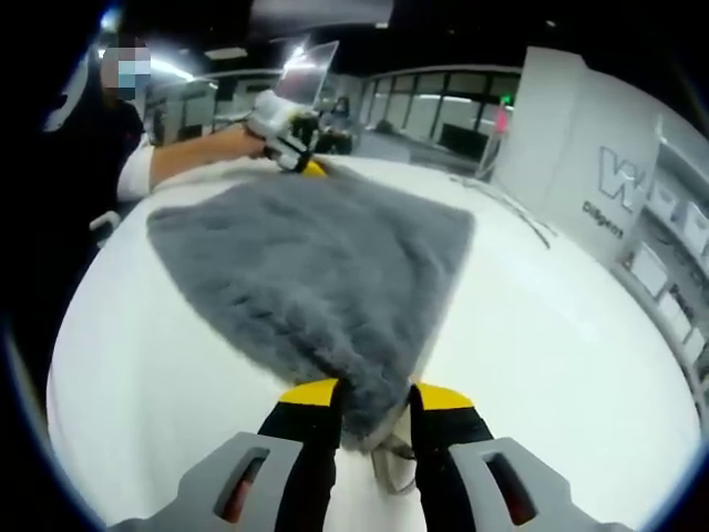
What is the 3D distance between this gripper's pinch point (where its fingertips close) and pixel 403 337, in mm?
24

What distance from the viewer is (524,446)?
0.098 meters

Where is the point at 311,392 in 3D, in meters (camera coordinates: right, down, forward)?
(-0.024, 0.050, 0.090)

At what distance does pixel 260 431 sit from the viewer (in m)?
0.061

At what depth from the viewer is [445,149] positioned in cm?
216.9

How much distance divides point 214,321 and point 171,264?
0.288 feet

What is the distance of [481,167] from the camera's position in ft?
7.518

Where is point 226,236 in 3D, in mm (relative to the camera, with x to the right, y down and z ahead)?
(-130, -37, 186)

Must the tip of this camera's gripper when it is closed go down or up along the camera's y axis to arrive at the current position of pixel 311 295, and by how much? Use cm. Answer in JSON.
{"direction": "up", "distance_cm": 4.3}

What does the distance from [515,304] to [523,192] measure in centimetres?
252.4

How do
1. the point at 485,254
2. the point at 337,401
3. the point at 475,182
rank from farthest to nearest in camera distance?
the point at 475,182 > the point at 485,254 > the point at 337,401

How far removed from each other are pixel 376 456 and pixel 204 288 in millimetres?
153

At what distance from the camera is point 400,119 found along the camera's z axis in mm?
4255

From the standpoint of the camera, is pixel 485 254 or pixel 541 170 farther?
pixel 541 170

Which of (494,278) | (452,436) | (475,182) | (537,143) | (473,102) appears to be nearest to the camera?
(452,436)

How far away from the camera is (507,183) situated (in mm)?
2139

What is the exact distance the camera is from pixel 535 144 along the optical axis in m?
1.717

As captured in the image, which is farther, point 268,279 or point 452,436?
point 268,279

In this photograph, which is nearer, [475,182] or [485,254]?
[485,254]

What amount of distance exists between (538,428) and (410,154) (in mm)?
2289

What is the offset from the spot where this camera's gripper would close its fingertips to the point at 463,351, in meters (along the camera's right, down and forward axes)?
(0.059, 0.001, 0.031)

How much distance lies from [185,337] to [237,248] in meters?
0.088

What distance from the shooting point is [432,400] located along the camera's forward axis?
0.285 feet

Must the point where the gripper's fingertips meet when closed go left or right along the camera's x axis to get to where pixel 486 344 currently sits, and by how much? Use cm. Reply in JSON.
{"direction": "right", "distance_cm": 8.4}

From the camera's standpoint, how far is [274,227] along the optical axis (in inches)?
8.14

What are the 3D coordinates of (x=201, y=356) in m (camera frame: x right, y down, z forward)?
(-0.101, 0.048, 0.110)

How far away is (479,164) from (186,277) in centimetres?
287.4
